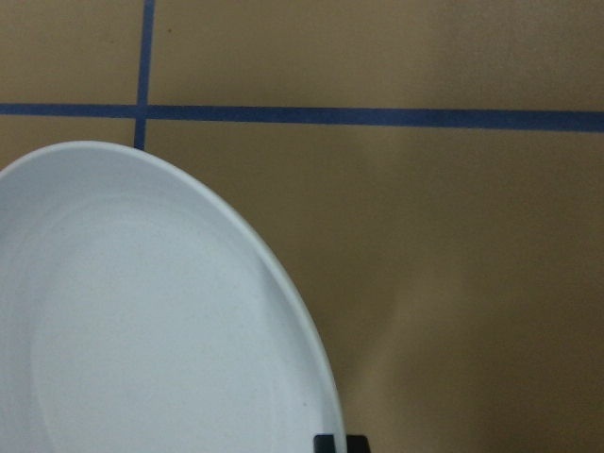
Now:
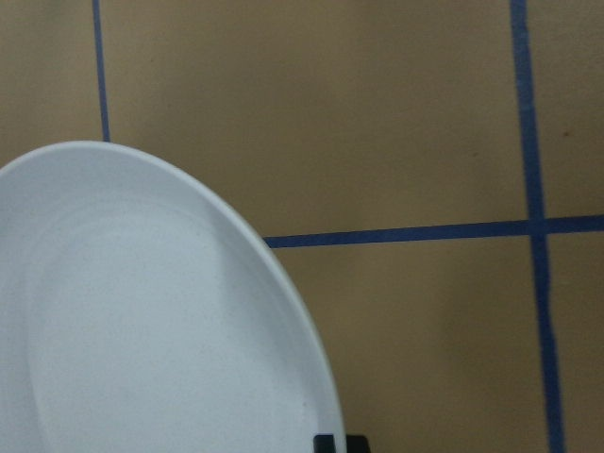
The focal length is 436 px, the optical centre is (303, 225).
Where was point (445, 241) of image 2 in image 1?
[84, 119]
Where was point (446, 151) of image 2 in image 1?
[94, 37]
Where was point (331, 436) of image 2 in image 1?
on the gripper
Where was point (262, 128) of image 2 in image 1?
out of view
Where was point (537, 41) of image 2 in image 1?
out of view
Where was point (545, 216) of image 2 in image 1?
[148, 104]
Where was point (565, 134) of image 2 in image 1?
[169, 32]
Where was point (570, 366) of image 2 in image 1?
hidden
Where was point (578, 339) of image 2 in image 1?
hidden
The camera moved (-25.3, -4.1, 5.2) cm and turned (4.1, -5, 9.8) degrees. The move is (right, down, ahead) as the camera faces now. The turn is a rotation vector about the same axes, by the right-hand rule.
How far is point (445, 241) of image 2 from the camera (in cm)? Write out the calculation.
Same point in image 1: (84, 119)
Lens distortion: small
Corrected for the turn = (84, 119) rotated by (-4.1, 5, -9.8) degrees = (120, 188)
Disparity in x = 120 - 445 = -325 px
Pixels from centre = 120 - 303 = -183 px
Depth = (focal length * move right - pixels from centre * move ahead) / disparity = (436 * (-25.3) - (-183) * 5.2) / (-325) = (-11030.8 - (-951.6)) / (-325) = -10079.2 / (-325) = 31.0 cm
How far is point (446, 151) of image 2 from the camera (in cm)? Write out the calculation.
Same point in image 1: (94, 37)
Lens distortion: small
Corrected for the turn = (94, 37) rotated by (-4.1, 5, -9.8) degrees = (119, 112)
Disparity in x = 119 - 446 = -327 px
Pixels from centre = 119 - 303 = -184 px
Depth = (focal length * move right - pixels from centre * move ahead) / disparity = (436 * (-25.3) - (-184) * 5.2) / (-327) = (-11030.8 - (-956.8)) / (-327) = -10074 / (-327) = 30.8 cm
